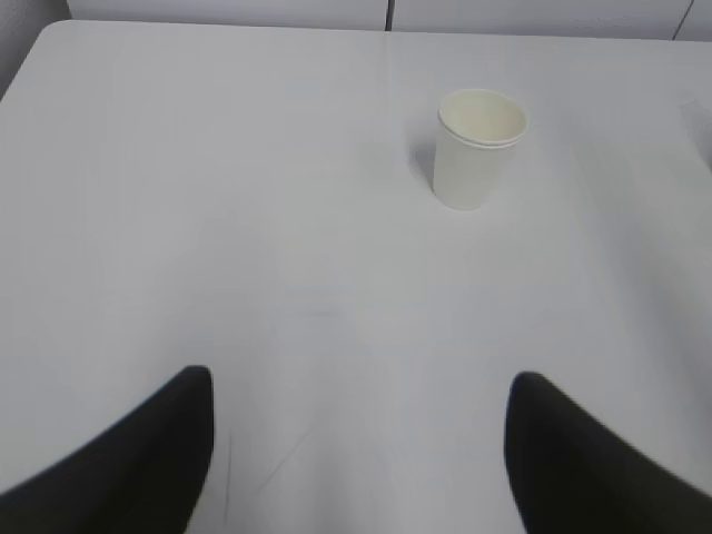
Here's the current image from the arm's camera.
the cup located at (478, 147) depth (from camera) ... 42.2 cm.
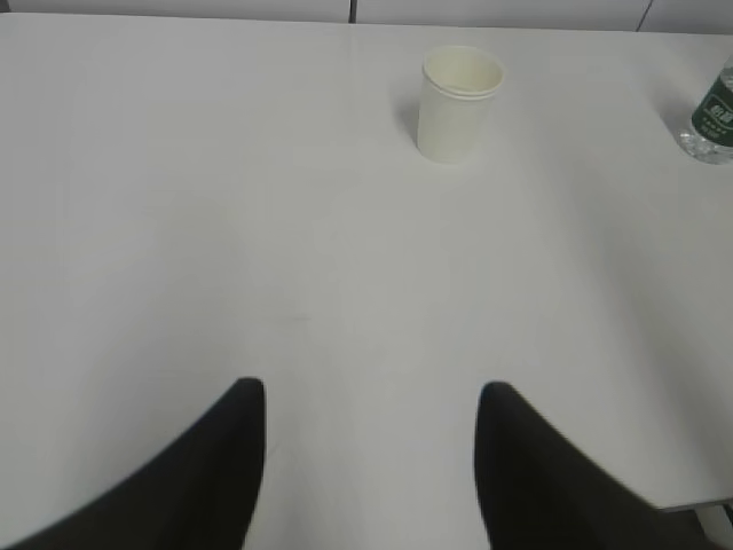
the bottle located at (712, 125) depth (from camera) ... 54.4 cm.
